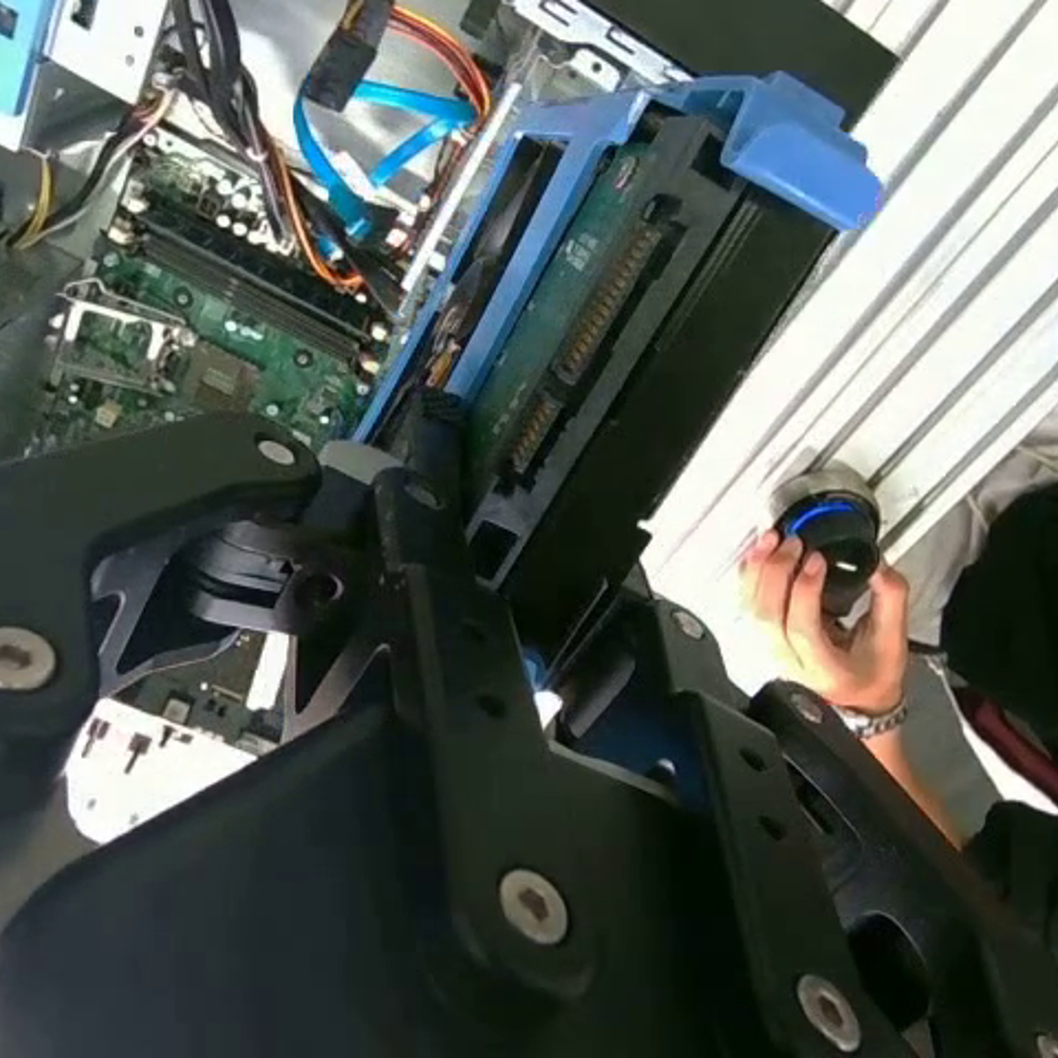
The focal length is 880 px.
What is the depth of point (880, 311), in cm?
49.7
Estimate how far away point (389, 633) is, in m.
0.092
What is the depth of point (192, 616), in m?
0.108
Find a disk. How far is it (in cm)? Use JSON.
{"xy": [596, 375], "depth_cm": 11.7}
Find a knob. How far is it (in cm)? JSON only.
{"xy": [827, 541], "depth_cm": 52.7}
